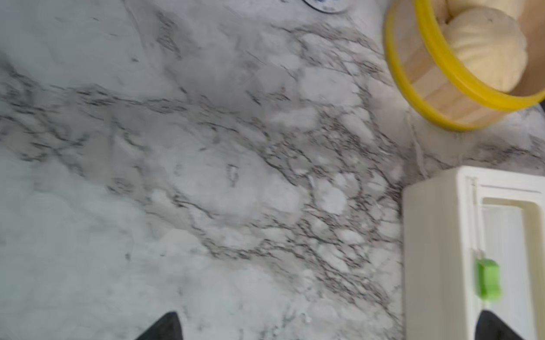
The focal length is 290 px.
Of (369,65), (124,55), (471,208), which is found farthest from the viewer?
(369,65)

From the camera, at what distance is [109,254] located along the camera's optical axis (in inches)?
8.29

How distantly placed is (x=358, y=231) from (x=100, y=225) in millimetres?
183

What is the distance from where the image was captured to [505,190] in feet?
0.592

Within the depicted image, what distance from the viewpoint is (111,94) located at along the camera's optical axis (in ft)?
0.748

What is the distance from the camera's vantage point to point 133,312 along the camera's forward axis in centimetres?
20.7

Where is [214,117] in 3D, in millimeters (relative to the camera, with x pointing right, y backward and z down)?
(-42, -235, -38)

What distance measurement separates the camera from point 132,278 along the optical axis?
0.689 ft

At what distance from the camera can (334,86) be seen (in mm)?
254

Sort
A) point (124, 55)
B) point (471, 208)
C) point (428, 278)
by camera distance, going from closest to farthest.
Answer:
point (471, 208) < point (428, 278) < point (124, 55)

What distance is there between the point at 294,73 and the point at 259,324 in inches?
7.34

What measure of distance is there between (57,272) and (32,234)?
0.088 feet

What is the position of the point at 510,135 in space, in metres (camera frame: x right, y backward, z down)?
(0.255, -0.274, -0.035)

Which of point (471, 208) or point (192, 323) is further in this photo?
point (192, 323)

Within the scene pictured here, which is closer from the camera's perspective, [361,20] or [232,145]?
[232,145]

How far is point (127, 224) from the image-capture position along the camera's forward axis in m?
0.215

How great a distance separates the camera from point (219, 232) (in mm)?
221

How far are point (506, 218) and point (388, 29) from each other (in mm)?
184

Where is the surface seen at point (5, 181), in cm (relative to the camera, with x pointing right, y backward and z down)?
(-16.0, -21.1, 0.6)

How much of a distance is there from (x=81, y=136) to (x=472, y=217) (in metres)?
0.267

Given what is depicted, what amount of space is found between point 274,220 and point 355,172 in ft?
0.258

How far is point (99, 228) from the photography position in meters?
0.212
